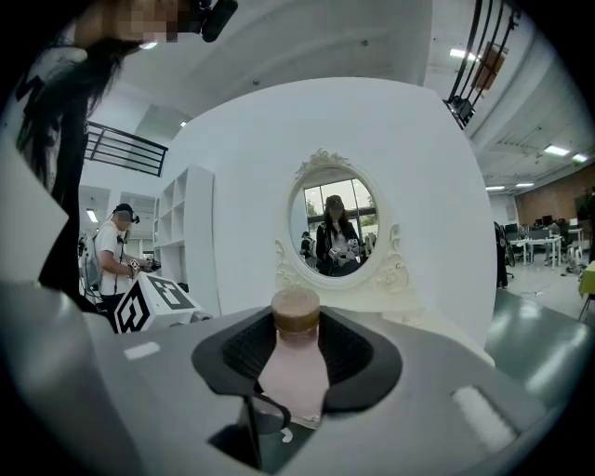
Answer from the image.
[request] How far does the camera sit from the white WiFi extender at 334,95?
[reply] This photo doesn't show any white WiFi extender.
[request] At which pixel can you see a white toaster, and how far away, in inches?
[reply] I can't find the white toaster in this picture.
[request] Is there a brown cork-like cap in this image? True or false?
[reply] True.
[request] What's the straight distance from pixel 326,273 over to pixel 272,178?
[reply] A straight line from pixel 326,273 to pixel 272,178 would be 24.7 in long.
